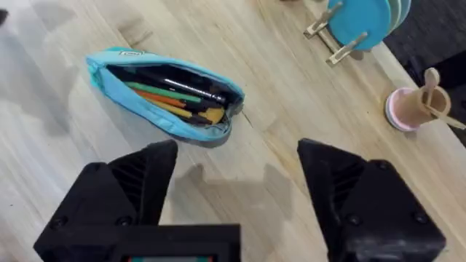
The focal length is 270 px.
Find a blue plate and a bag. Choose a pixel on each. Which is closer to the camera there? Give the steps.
Blue plate: pixel (362, 15), depth ≈ 43.2 cm
Bag: pixel (111, 64), depth ≈ 35.2 cm
Depths: 35.2 < 43.2
Answer: bag
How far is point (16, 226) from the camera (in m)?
0.384
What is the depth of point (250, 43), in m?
0.481
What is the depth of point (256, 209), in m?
0.436
